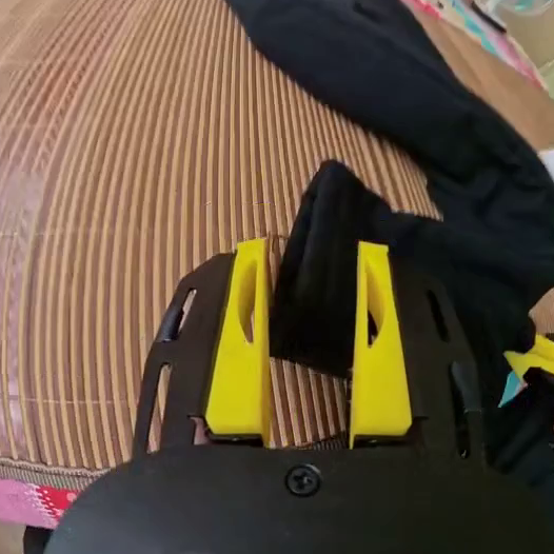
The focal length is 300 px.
Q1. Find the distance between the spot at (257, 170) and the camera.
A1. 0.211 m

Q2. Depth estimate for the spot at (192, 38), please.
A2. 0.239 m

Q3. For this photo, is the spot at (423, 190) or the spot at (180, 270) closer to the camera?
A3. the spot at (180, 270)

Q4. quick check: the spot at (401, 194) or the spot at (276, 170) closer to cam?
A4. the spot at (276, 170)

Q5. How far from the camera would you say the spot at (439, 196) is?
A5. 0.267 m

